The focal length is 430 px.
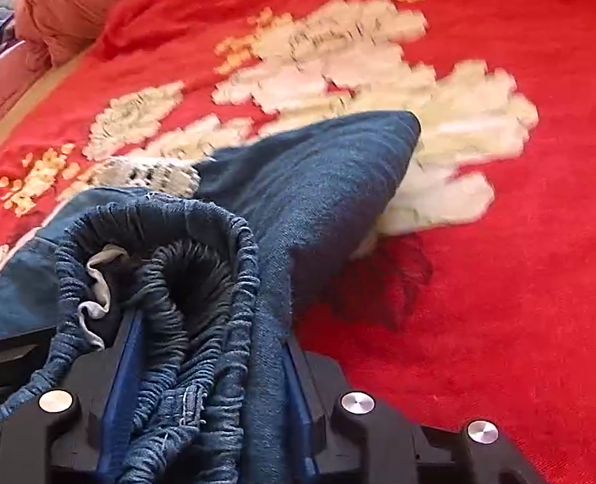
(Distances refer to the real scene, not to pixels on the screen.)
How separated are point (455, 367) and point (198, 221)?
8.9 centimetres

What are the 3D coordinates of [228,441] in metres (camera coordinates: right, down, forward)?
(-0.014, 0.045, 0.089)

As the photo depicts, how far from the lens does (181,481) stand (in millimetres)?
85

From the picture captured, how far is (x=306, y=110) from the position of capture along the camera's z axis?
25.5cm

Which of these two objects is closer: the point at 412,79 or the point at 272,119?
the point at 412,79

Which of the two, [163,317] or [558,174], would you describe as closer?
[163,317]

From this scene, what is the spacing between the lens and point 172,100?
34.9 centimetres

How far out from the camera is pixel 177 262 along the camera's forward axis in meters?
0.117

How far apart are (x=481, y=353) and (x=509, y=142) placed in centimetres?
10.3

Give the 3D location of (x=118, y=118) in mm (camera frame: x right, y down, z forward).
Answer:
(-170, -120, 375)

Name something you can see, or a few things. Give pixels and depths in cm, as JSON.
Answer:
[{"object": "gathered elastic waistband", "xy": [168, 315], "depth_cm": 11.0}]

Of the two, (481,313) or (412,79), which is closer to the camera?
(481,313)

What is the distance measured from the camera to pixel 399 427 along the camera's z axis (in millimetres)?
75

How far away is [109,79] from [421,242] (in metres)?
0.471

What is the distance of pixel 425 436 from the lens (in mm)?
79

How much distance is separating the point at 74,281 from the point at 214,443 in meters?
0.058

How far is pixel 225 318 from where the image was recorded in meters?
0.113

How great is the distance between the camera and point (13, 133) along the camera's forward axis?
474 millimetres
